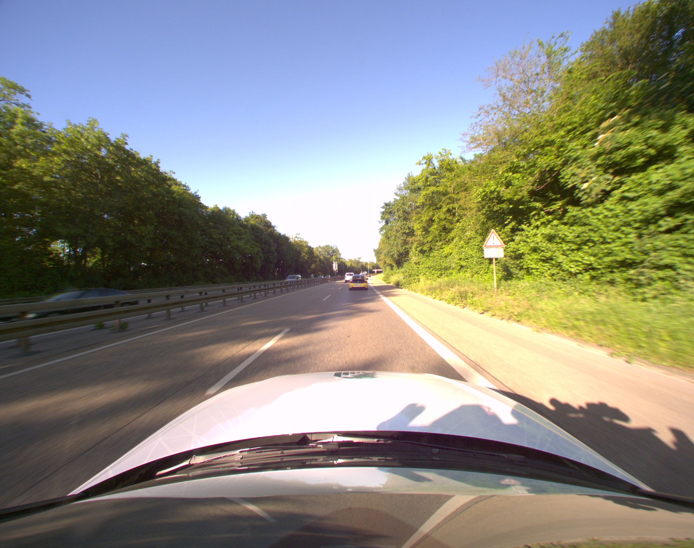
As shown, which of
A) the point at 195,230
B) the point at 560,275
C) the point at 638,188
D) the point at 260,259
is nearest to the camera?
the point at 638,188

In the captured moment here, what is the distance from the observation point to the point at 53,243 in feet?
60.4

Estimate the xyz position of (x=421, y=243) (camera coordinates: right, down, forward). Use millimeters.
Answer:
(8130, -3367, 30397)

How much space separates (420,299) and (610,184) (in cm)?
884

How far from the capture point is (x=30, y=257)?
18549 mm

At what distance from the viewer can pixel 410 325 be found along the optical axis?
7666mm

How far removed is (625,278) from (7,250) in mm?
32470

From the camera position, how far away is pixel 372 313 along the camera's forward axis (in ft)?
32.5

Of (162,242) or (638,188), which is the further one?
(162,242)

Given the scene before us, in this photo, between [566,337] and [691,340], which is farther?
[566,337]

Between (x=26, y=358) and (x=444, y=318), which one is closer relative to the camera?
(x=26, y=358)

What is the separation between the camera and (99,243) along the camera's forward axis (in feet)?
66.6

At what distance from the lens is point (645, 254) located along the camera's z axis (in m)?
7.16

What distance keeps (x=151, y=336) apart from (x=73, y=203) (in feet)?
72.5

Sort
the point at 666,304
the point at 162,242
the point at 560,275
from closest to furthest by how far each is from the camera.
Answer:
the point at 666,304
the point at 560,275
the point at 162,242

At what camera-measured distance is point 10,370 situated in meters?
4.23

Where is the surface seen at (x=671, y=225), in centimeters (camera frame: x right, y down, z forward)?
(897, -131, 729)

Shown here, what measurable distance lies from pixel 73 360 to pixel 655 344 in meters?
10.1

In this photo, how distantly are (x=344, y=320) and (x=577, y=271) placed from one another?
9.23 meters

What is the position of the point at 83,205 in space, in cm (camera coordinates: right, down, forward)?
(-2100, -522, 2035)

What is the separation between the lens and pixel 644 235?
7459 millimetres

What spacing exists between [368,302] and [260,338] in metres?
7.88

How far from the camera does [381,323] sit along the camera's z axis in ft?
25.9
